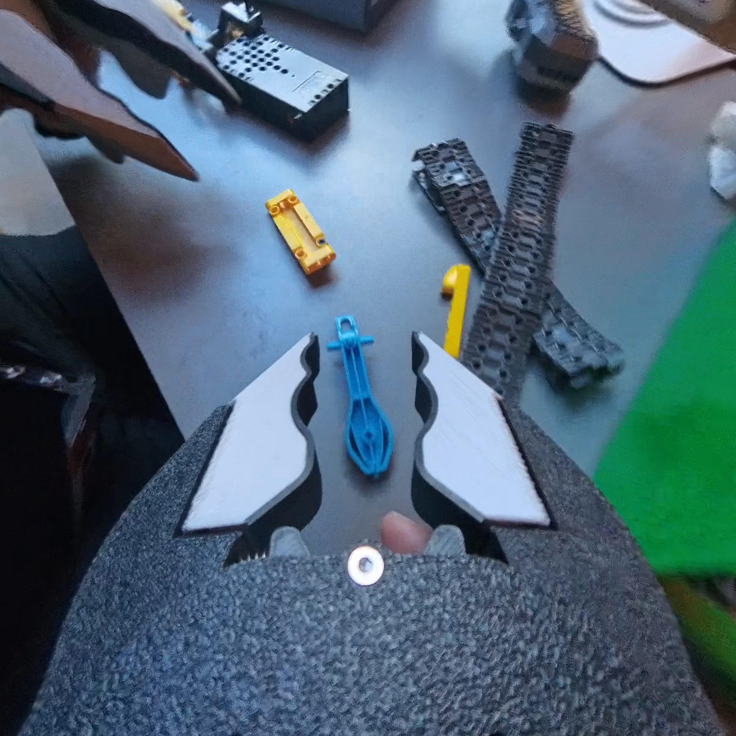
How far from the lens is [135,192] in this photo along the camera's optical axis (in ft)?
0.78

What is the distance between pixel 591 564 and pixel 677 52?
490 mm

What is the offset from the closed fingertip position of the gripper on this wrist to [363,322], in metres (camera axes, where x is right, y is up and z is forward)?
(-0.002, 0.015, 0.049)

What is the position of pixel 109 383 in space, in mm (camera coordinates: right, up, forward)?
(-248, -15, 296)

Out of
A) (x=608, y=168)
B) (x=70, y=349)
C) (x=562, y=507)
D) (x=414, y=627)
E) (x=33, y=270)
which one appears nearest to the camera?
(x=414, y=627)

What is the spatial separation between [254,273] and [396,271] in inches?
3.88

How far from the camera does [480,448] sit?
3.09 inches

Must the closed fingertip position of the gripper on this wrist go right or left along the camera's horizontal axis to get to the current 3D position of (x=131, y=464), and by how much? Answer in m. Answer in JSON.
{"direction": "left", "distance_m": 0.196}

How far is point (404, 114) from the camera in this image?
27.2 cm

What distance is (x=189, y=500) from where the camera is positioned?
0.07 metres

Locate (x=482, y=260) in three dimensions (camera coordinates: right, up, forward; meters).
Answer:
(0.077, 0.073, 0.209)

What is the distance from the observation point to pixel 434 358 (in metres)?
0.12

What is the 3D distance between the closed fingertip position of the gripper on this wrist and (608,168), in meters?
0.27

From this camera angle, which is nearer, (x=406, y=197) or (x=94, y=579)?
(x=94, y=579)

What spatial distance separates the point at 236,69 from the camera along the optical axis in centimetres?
24.9

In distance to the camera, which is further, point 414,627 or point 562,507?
point 562,507

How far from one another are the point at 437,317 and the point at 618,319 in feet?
0.39

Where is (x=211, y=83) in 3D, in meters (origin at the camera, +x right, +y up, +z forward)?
(-0.097, 0.176, 0.191)

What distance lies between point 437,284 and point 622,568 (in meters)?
0.18

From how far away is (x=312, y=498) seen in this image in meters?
0.07

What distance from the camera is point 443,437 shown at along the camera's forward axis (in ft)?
0.27

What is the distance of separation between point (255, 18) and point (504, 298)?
31.5 cm

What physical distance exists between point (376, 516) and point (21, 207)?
1.70 metres

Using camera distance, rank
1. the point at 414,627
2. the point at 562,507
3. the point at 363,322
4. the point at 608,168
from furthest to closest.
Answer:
the point at 608,168 → the point at 363,322 → the point at 562,507 → the point at 414,627

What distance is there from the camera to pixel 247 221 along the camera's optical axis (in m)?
0.23

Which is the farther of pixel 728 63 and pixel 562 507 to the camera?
pixel 728 63

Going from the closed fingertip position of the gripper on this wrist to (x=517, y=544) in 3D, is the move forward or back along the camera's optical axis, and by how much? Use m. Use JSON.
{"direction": "back", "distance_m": 0.094}
